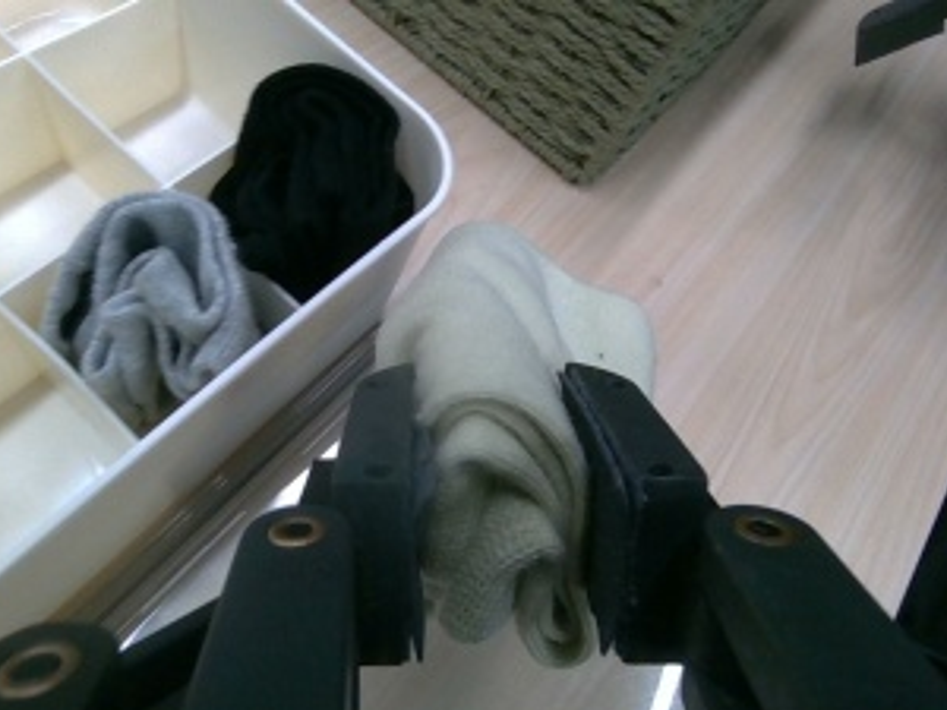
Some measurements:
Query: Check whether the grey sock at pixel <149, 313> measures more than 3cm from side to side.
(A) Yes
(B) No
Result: A
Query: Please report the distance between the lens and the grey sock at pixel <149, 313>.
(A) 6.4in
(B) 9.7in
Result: A
